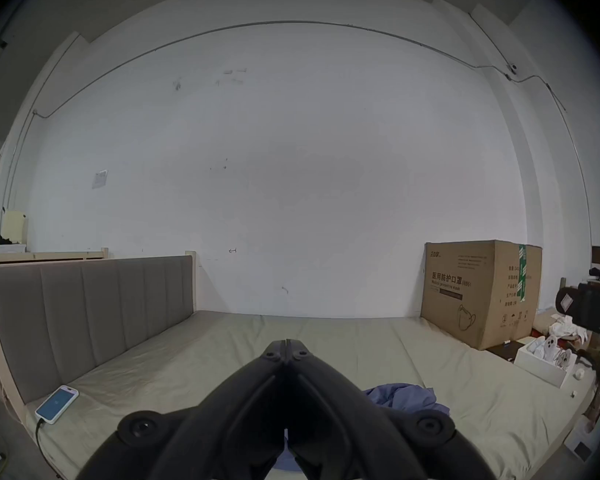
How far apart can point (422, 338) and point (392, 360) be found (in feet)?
1.025

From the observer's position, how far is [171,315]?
2.913 feet

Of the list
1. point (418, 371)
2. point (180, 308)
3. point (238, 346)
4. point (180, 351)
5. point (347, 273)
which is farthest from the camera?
point (347, 273)

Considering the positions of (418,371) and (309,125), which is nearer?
(418,371)

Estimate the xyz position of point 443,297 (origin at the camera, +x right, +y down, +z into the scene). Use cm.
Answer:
(84.6, 31.7, 101.5)

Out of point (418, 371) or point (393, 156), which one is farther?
point (393, 156)

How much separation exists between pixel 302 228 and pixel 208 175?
2.348ft

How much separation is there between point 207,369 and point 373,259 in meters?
1.080

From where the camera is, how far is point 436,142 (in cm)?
130.0

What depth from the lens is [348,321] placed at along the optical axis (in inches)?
44.72

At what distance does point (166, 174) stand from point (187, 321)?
3.389 feet

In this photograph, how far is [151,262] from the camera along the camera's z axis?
0.763m

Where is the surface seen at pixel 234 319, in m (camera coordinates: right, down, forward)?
(-0.370, 0.447, 1.086)

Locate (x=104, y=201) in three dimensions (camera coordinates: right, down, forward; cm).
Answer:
(-164.3, -36.7, 123.1)

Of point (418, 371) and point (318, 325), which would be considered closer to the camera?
point (418, 371)

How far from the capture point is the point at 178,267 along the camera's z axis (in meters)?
1.008

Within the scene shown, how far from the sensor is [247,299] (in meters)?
1.225

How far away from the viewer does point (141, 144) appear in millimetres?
1264

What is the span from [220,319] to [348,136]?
140.9 centimetres

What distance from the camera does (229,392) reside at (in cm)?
6.0

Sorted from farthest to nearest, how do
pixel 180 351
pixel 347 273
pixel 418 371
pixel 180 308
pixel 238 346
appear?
pixel 347 273, pixel 180 308, pixel 238 346, pixel 180 351, pixel 418 371

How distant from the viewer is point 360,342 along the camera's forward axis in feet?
2.765

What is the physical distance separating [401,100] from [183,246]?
6.430ft
